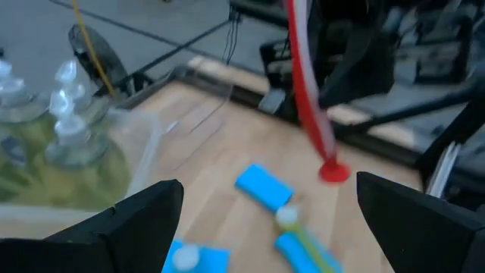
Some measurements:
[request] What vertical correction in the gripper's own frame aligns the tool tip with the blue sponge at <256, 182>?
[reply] down 19.6 centimeters
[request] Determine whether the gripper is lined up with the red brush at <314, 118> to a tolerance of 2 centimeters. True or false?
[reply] false
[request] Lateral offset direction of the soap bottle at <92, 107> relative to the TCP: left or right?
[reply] left
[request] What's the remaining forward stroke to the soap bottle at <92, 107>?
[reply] 21.2 centimeters
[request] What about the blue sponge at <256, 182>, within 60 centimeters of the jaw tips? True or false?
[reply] true
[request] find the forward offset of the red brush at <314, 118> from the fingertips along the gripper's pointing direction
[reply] 7.6 centimeters
